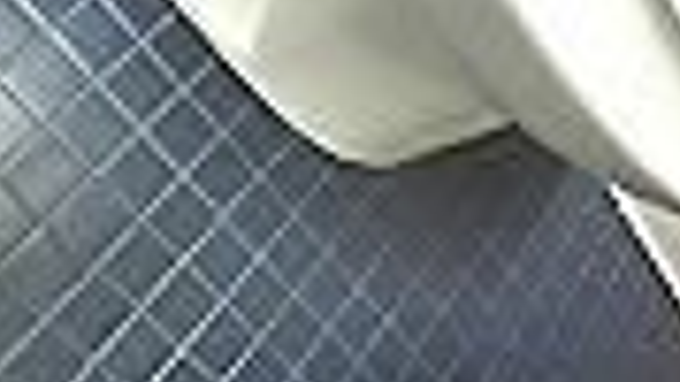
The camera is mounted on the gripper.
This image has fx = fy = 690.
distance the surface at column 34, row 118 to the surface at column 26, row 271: 4.7 in
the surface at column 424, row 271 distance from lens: 29.1 in
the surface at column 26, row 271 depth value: 20.8 in
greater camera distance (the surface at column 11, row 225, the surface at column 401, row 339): The surface at column 401, row 339
